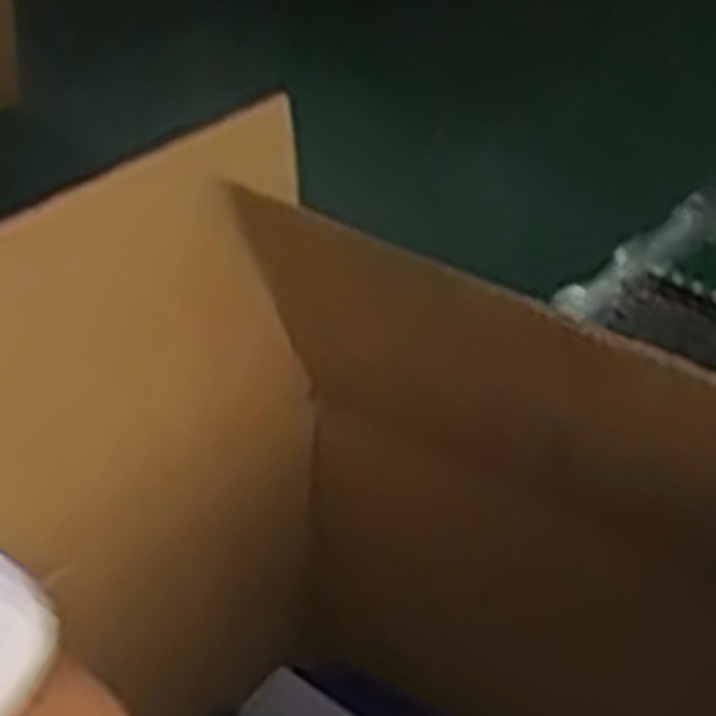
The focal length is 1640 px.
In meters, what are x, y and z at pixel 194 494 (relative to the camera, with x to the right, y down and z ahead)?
(-0.092, 0.078, 0.938)

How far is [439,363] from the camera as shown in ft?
2.796

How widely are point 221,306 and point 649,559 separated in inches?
10.21

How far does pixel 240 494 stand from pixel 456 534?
12.6cm

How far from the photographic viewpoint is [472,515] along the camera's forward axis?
3.020 ft

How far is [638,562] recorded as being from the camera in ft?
2.805

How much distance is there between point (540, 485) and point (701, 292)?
0.547m

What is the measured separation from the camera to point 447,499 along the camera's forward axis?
0.926m

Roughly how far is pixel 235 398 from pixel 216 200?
4.56 inches

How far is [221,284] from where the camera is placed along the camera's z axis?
2.828 feet

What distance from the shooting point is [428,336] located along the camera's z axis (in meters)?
0.843

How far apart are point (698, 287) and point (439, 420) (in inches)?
21.49

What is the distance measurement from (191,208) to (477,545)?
0.248 m

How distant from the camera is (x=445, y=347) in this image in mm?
840

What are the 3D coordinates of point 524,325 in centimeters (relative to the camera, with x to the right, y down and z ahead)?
(7.6, -1.5, 75.2)

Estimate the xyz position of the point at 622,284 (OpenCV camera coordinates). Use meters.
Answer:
(0.222, -0.062, 1.381)

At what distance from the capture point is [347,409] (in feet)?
3.071

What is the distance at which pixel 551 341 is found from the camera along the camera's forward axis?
0.748 meters
